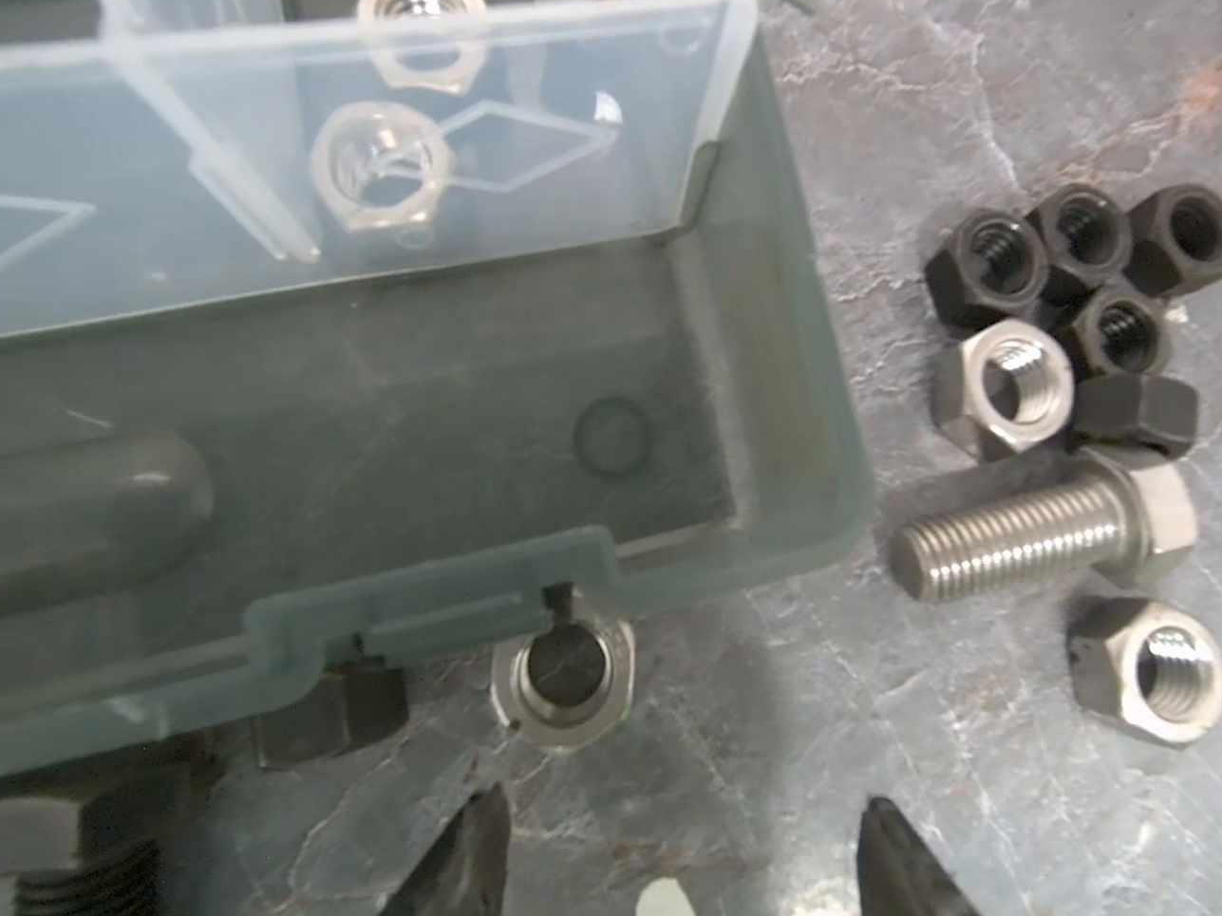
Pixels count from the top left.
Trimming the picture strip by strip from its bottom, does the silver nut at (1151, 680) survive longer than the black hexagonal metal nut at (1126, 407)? no
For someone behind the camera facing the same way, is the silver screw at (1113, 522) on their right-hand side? yes
